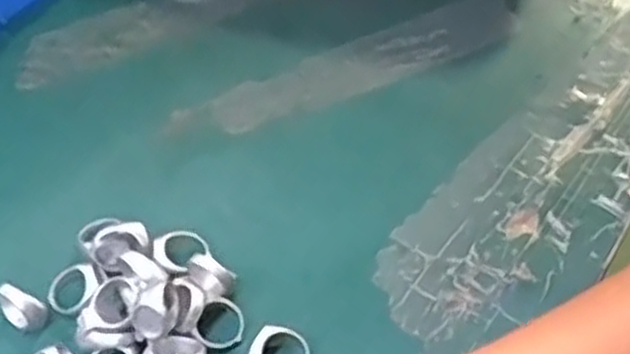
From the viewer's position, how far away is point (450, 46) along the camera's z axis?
1.589ft

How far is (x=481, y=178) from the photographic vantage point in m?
0.42

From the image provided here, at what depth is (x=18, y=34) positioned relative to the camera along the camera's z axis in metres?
0.53

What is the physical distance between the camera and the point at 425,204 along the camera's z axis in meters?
0.42

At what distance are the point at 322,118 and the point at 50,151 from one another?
0.15 metres

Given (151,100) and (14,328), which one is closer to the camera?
(14,328)

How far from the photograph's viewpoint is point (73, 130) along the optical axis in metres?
0.48

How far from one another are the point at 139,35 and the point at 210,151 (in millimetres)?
106

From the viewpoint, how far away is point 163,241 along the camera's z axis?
1.337 feet

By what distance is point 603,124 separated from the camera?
0.44 metres

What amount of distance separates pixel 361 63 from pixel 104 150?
6.12 inches

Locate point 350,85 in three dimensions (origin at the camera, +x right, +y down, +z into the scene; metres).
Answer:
(0.022, -0.054, 0.476)

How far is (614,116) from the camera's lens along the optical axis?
44.1 centimetres

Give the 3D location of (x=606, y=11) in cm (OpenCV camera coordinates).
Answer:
(18.6, -10.7, 48.9)

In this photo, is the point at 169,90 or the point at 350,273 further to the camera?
the point at 169,90

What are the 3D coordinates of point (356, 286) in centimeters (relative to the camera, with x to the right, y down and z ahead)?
(2.1, 5.5, 39.4)

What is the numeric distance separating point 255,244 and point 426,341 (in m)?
0.10

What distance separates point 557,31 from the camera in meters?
0.49

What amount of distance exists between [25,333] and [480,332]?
0.22m

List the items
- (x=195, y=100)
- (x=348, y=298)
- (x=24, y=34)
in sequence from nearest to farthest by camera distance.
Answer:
1. (x=348, y=298)
2. (x=195, y=100)
3. (x=24, y=34)

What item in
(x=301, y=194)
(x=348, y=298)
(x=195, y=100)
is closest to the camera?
(x=348, y=298)

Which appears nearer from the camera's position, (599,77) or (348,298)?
(348,298)

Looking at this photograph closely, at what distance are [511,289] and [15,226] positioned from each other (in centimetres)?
26.2
